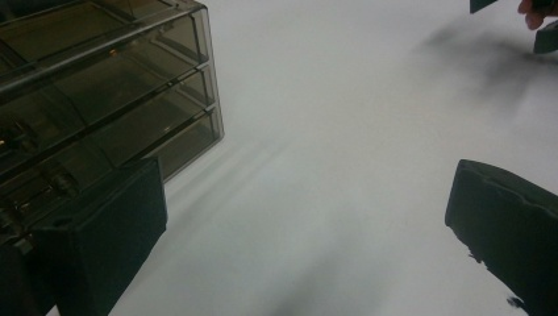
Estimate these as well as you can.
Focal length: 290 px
The point at column 474, row 290 sits 172 millimetres from the camera.
The distance separating the point at column 474, row 290 and the point at column 437, row 23 is roughly 342 millimetres.
The point at column 437, row 23 lies at roughly 375 millimetres from the camera.
The 3D distance between the point at column 383, row 125 and the point at column 91, row 128 comes to 218 millimetres.
The z-distance from the camera to the point at column 374, row 256 is 182 millimetres.
Depth comparison of the point at column 436, row 213 and the point at column 91, row 128: the farther is the point at column 436, row 213.
The point at column 383, row 125 has a depth from the camera of 253 millimetres.
